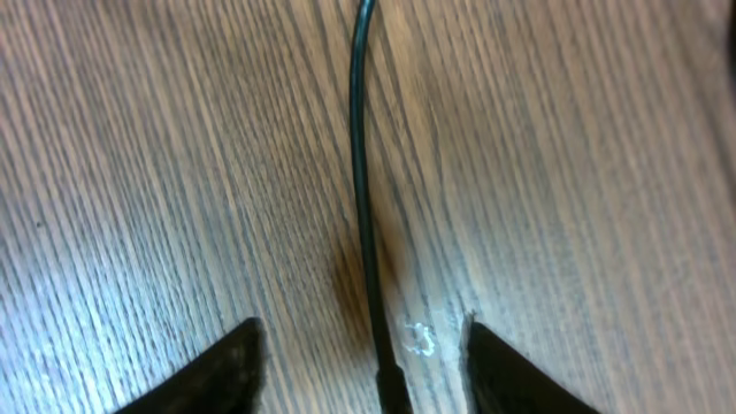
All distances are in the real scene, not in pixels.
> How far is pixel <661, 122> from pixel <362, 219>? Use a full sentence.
The straight-line distance between pixel <661, 122> and pixel <362, 219> is 4.9 inches.
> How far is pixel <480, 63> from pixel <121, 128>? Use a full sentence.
The straight-line distance between pixel <480, 63> and pixel <121, 128> is 5.0 inches.
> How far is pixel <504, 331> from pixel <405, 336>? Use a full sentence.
The straight-line distance between pixel <504, 331> and pixel <405, 336> is 1.5 inches.
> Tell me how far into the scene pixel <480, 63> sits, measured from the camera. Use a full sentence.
In camera coordinates, pixel <480, 63> has a depth of 5.4 inches.
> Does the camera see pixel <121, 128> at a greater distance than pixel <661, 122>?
no
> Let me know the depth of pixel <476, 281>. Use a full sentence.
In this image, the depth of pixel <476, 281> is roughly 5.4 inches.
